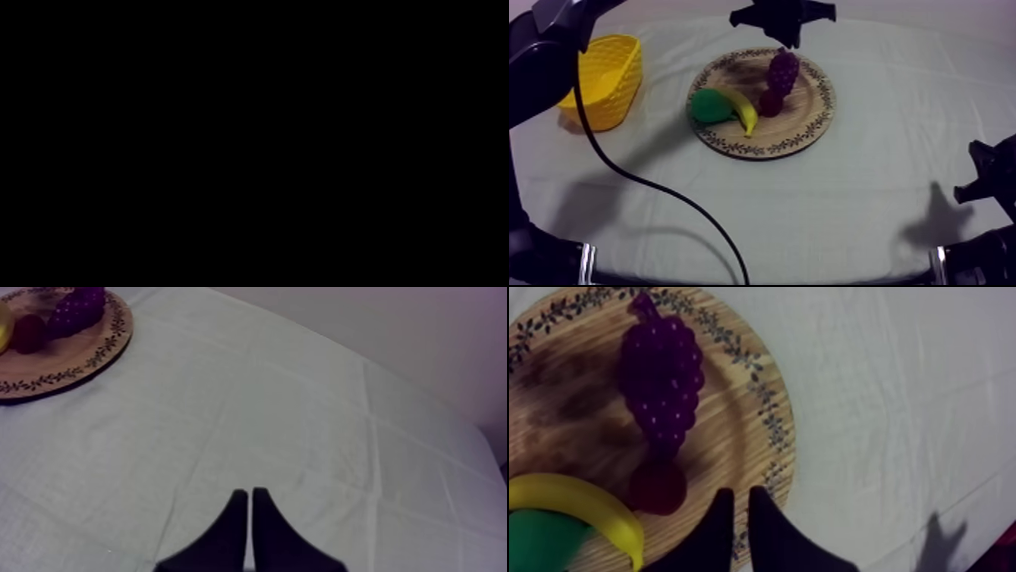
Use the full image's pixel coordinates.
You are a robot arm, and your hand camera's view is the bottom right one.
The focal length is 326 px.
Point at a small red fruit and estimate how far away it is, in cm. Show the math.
Location: (656, 488)
Endpoints: (628, 483), (687, 491)
Apparent span = √((687 - 628)² + (491 - 483)²) = 60 px
Real span ≈ 5.5 cm
Depth = focal length · real span / apparent span = 326 · 5.5 / 60 = 29.9 cm
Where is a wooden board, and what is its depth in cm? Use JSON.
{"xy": [730, 437], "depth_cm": 30.4}
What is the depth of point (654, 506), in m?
0.284
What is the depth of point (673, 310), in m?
0.285
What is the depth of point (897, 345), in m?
0.361
